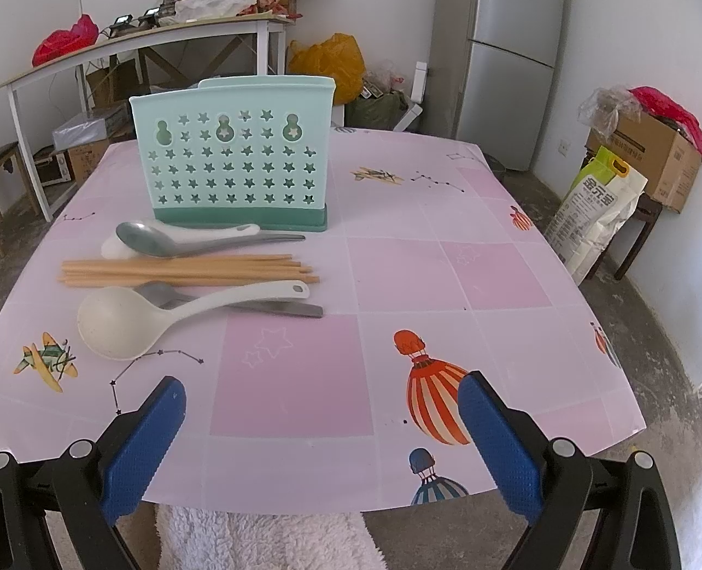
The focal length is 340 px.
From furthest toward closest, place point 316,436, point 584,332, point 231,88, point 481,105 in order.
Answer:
point 481,105, point 584,332, point 231,88, point 316,436

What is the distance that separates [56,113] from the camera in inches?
52.53

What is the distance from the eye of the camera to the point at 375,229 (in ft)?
1.12

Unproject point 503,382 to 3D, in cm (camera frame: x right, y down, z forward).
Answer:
(11.2, 7.0, 22.0)

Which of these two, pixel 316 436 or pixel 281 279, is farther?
pixel 281 279

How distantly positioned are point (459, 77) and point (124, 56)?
1.99 meters

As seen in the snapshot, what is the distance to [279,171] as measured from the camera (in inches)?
11.31

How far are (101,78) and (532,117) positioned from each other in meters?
2.52

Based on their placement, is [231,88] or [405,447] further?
[231,88]

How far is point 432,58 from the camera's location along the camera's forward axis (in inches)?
69.41

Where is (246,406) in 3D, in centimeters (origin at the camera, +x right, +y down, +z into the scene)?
(-6.2, 7.4, 18.7)

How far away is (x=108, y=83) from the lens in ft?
4.15

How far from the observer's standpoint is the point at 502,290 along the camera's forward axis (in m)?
0.29

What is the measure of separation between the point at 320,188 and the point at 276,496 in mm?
255

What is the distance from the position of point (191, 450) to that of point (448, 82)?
207.9cm

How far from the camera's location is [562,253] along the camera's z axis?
1.09 m

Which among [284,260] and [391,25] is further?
[391,25]

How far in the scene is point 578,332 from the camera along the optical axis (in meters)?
0.26

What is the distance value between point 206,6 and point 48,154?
133.4 cm

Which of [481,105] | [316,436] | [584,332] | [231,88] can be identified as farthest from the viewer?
[481,105]

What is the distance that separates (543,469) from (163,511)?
18.2cm

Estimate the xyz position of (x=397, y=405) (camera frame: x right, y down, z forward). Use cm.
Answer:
(3.0, 7.5, 20.1)

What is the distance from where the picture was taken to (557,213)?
3.689ft
